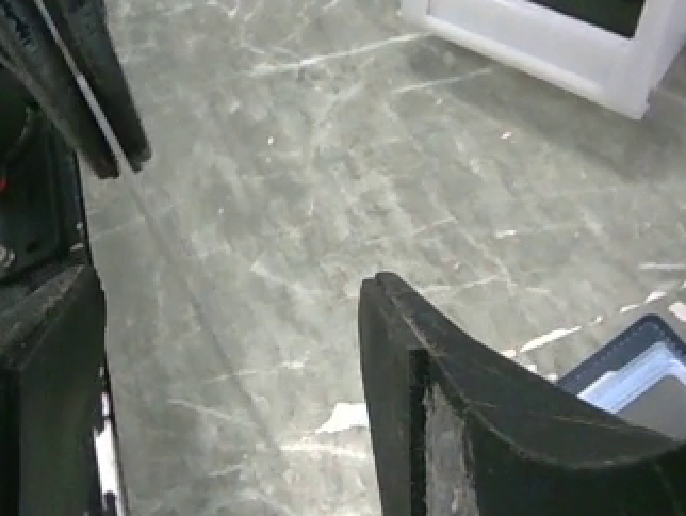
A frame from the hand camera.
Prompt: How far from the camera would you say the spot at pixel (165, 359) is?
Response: 41.2 cm

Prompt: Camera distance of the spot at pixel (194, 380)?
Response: 40.2 cm

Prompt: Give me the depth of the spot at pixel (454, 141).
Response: 39.1 cm

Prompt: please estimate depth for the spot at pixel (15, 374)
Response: 9.5 cm

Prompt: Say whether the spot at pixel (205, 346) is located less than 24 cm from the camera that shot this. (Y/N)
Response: N

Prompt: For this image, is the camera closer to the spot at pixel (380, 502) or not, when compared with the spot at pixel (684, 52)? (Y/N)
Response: Y

